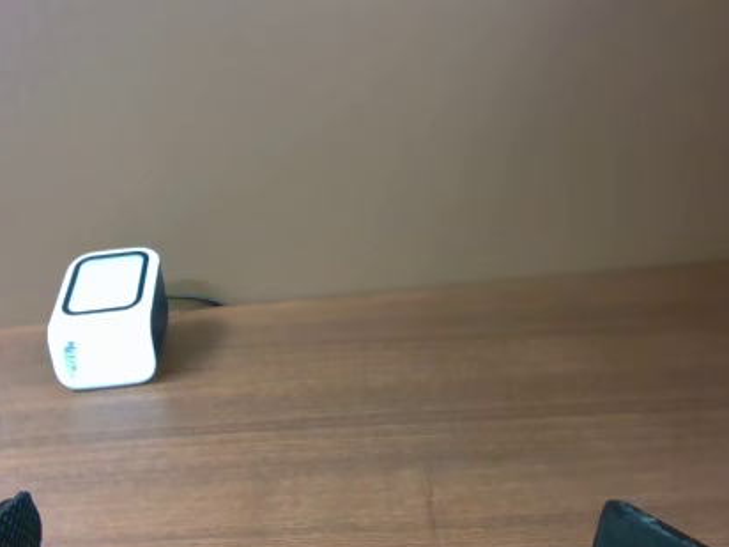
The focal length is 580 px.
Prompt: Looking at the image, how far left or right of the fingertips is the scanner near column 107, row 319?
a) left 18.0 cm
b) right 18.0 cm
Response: a) left 18.0 cm

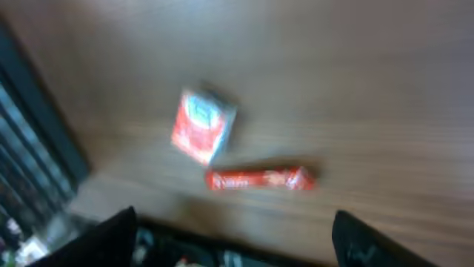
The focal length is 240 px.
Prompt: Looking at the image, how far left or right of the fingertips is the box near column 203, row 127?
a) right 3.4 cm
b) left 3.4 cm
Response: b) left 3.4 cm

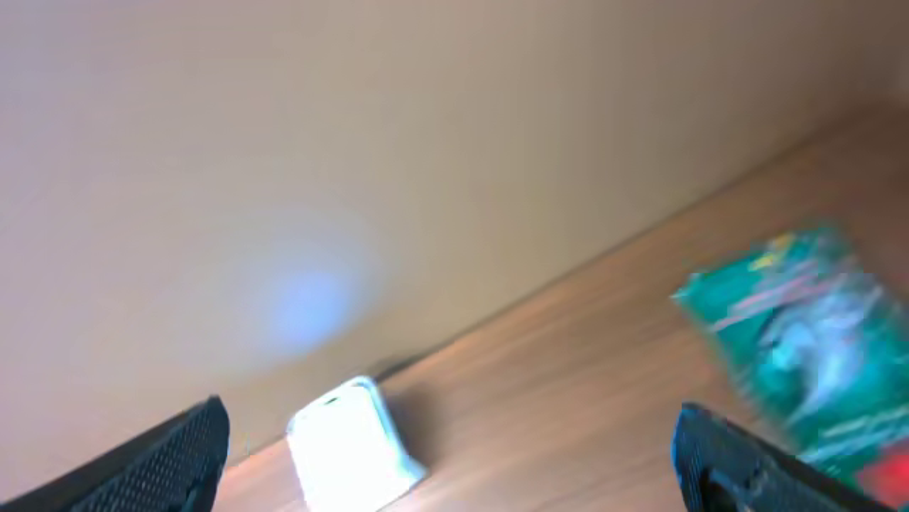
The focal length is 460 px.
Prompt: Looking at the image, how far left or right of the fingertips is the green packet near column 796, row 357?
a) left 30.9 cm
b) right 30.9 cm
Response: b) right 30.9 cm

